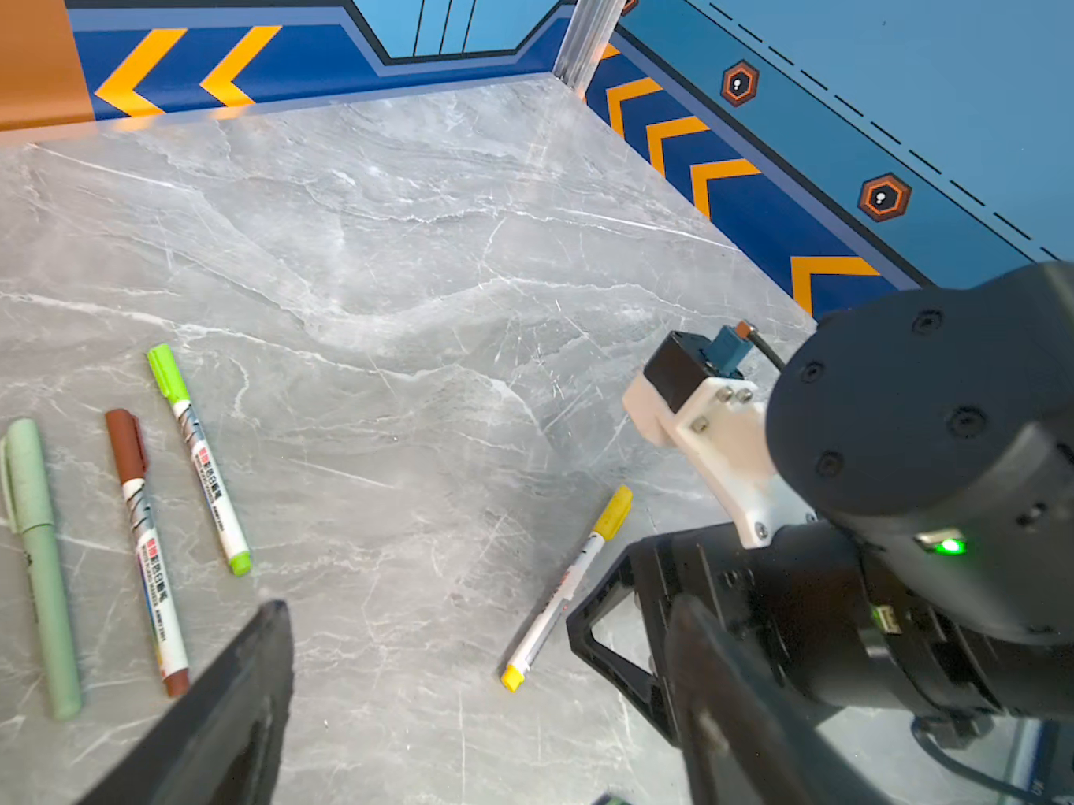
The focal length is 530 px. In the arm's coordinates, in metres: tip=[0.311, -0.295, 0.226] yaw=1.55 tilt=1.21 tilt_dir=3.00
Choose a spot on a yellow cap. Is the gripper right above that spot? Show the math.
Yellow cap: pixel (615, 514)
Where the gripper would land: (347, 746)
Gap right in the picture ≈ 0.155 m
Gap up in the picture ≈ 0.119 m
Picture right, in the arm's axes = (cos(yaw), sin(yaw)) = (cos(1.55), sin(1.55)) = (0.021, 1.000)
Picture up, in the arm's axes = (-sin(yaw), cos(yaw)) = (-1.000, 0.021)
Move = gap right × picture right + gap up × picture up = 0.155 × (0.021, 1.000) + 0.119 × (-1.000, 0.021) = (-0.116, 0.157) m
New position = tip + move = (0.311, -0.295) + (-0.116, 0.157) = (0.195, -0.138) m
Length of the move = √((-0.116)² + 0.157²) = 0.195 m
Lined up (within 0.02 m)? 0.195 ≥ 0.02, so no
